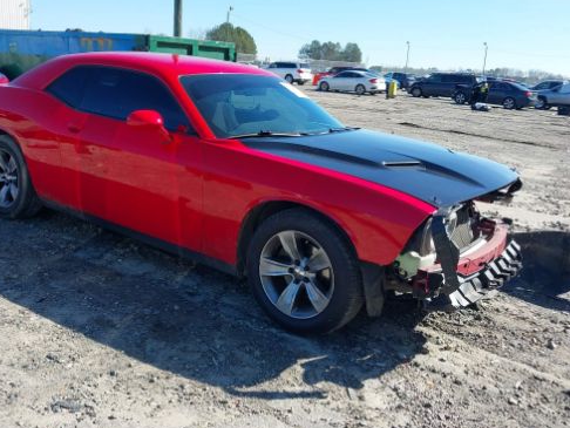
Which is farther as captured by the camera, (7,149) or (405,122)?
(405,122)

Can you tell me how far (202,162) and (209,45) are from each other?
8612 millimetres

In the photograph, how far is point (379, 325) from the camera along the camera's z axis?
3980 millimetres

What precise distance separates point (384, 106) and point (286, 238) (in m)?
23.8

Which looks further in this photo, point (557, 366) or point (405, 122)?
point (405, 122)

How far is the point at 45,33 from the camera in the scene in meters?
12.1

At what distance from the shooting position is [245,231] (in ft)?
12.6

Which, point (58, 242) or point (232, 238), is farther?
point (58, 242)

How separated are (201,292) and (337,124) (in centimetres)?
179

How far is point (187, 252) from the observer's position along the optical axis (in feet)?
13.6

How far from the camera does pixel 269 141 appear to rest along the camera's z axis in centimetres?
406

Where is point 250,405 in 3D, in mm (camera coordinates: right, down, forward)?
(-176, 964, 3024)

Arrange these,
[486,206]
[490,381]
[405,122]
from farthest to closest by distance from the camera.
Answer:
[405,122] → [486,206] → [490,381]

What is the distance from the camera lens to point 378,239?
3276 millimetres

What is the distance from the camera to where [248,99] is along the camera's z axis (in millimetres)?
4539

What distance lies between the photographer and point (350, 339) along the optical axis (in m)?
3.75

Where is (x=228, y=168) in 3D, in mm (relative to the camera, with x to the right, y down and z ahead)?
(-366, -295, 3812)

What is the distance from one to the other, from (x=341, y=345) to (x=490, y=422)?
0.95 metres

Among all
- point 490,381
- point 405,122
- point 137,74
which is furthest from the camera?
point 405,122

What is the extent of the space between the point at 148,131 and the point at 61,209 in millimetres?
1301

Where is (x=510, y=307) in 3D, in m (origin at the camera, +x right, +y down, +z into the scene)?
(1.64, 0.68, 4.45)

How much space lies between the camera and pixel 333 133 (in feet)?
15.1

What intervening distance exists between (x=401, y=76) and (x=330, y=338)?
1774 inches
